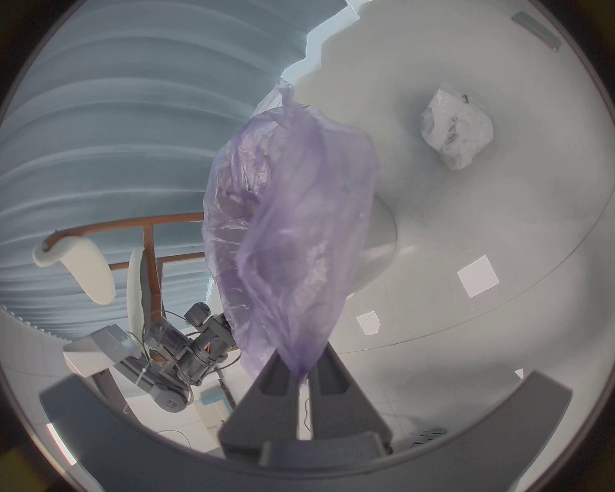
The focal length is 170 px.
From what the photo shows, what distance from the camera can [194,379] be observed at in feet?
0.625

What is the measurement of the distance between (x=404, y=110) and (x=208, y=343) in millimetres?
515

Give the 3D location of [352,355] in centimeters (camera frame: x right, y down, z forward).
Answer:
(11.1, 26.5, 35.2)

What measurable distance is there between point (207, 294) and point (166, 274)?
72.7cm

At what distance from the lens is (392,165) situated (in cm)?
25.7

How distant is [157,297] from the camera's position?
15.68 inches

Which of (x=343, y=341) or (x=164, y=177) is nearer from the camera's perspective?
(x=343, y=341)

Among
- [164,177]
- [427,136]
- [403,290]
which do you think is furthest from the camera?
[164,177]

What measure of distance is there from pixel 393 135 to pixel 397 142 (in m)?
0.016

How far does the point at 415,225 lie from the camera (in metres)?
0.242

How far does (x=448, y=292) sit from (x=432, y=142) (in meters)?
0.222

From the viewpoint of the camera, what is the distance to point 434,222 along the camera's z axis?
219 millimetres

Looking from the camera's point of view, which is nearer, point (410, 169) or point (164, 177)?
point (410, 169)

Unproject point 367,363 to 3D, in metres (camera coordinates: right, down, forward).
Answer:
(0.140, 0.270, 0.322)

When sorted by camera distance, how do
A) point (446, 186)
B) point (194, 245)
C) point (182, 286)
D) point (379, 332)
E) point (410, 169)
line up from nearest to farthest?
point (446, 186), point (410, 169), point (379, 332), point (194, 245), point (182, 286)

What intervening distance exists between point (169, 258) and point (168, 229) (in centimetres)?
19.5

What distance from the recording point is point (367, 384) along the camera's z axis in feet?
1.049

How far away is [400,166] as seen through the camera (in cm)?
24.7

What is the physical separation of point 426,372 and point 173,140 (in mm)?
896

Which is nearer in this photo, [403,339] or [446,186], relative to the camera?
[446,186]

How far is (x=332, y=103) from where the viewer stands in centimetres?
32.6

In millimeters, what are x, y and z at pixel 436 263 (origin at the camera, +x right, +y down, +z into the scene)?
(206, 26, 220)

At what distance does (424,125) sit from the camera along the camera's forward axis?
149 mm
